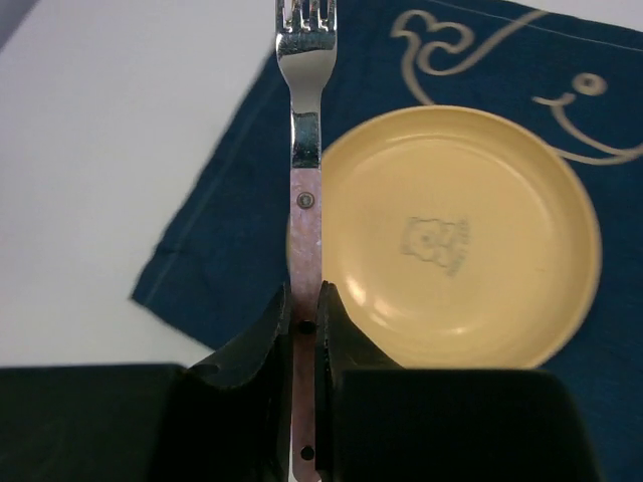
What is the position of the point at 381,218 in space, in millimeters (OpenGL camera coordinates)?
(43, 19, -295)

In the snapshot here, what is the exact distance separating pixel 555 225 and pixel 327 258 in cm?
16.0

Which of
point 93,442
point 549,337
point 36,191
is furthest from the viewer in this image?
point 36,191

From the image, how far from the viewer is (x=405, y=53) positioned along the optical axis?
1.103 feet

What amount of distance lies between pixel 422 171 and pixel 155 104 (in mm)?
254

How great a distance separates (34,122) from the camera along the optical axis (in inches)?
15.37

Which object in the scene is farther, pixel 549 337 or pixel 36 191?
pixel 36 191

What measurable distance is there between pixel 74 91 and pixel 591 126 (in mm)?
463

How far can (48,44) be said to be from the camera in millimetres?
419

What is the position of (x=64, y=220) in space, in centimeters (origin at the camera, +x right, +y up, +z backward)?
(-23.0, 2.1, -35.0)

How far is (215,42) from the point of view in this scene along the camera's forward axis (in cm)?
37.9

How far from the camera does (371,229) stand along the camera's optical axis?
29.4 centimetres

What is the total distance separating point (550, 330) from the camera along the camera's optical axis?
0.244 meters

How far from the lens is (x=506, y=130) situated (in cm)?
28.4

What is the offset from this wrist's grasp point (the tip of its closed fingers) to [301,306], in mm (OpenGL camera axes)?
(-2, -1, 24)

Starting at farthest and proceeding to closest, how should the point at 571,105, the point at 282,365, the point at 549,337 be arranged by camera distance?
the point at 571,105 → the point at 549,337 → the point at 282,365

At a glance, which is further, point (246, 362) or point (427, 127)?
point (427, 127)

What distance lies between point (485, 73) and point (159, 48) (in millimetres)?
308

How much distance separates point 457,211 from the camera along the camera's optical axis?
0.943 ft

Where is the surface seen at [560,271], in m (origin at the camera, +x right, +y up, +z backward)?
(0.157, -0.019, -0.262)

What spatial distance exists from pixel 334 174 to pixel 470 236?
10.9cm

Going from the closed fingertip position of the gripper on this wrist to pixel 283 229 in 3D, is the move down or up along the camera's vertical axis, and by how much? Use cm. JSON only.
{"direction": "up", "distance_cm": 3.0}

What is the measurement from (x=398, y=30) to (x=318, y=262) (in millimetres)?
287

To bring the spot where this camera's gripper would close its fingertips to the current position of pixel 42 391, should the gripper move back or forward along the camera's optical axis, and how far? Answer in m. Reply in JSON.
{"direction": "back", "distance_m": 0.116}

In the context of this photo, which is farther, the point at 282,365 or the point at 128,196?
the point at 128,196

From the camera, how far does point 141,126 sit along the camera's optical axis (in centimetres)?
36.5

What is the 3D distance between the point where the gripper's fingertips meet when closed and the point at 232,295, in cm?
16.5
